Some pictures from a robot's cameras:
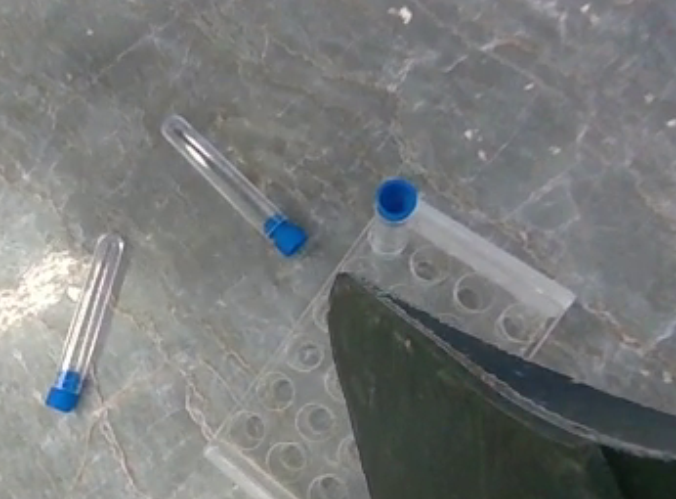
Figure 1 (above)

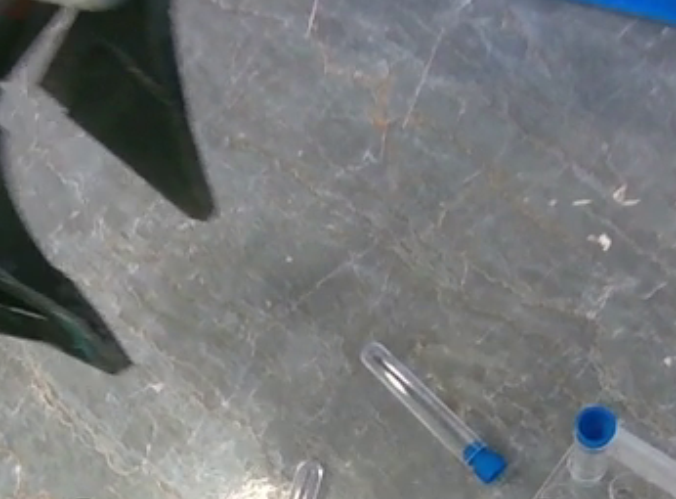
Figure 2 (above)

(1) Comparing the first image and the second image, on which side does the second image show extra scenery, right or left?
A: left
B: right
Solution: A: left
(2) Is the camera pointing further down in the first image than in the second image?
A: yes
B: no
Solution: A: yes
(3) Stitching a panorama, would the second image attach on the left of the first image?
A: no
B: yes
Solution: B: yes
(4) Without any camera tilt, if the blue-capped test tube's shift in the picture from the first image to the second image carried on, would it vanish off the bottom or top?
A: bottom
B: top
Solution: A: bottom
